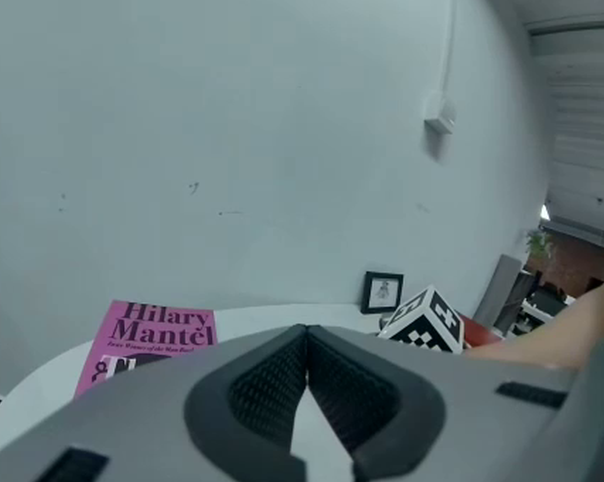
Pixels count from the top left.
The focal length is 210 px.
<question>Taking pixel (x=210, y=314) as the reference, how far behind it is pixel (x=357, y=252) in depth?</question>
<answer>approx. 20.1 cm</answer>
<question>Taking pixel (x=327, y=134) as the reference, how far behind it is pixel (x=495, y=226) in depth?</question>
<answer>approx. 44.8 cm</answer>
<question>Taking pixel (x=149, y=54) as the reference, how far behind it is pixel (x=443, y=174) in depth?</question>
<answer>approx. 33.6 cm</answer>
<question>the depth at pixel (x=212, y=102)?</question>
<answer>approx. 30.6 cm</answer>
